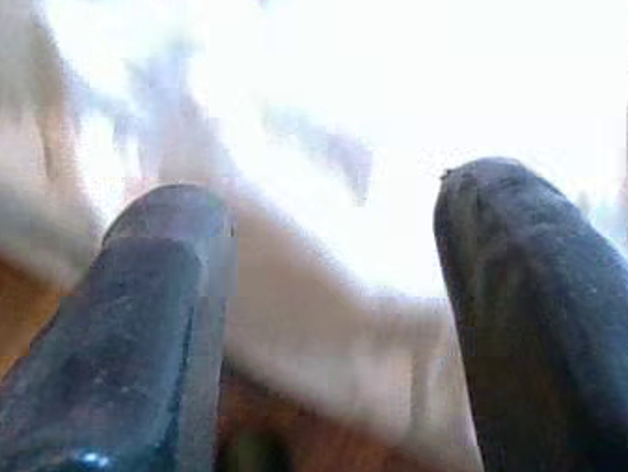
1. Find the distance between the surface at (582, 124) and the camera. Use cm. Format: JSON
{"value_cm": 25.1}
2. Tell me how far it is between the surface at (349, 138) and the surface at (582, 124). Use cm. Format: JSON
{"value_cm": 7.9}
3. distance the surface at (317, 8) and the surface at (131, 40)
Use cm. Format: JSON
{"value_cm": 6.6}
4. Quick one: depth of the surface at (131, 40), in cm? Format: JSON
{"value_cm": 26.1}
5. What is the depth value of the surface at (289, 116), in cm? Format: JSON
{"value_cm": 25.7}
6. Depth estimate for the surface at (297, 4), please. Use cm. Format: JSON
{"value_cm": 25.4}
